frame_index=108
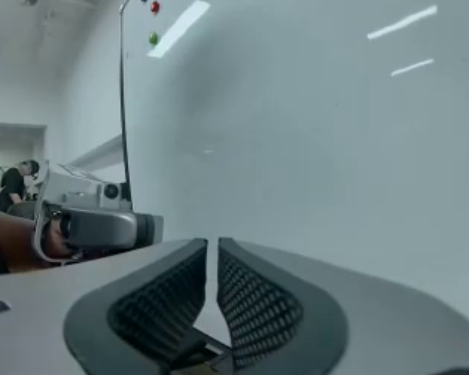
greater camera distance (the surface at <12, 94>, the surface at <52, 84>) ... the surface at <52, 84>
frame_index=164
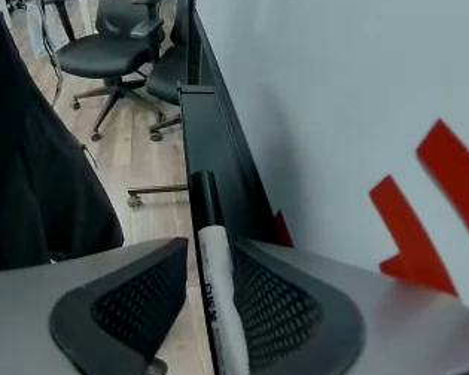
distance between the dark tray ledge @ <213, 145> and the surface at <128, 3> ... 4 ft
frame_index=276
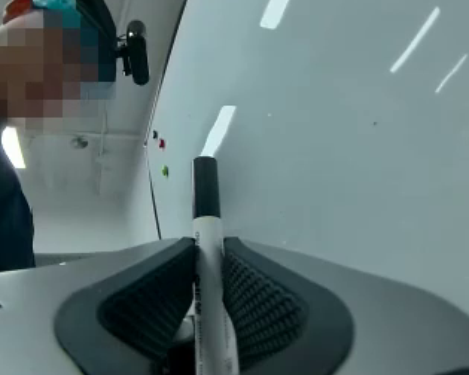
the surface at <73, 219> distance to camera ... 10 ft
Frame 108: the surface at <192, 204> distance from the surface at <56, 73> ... 11 ft
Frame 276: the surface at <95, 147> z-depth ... 8 ft
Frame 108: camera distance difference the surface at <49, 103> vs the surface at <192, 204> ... 6 ft
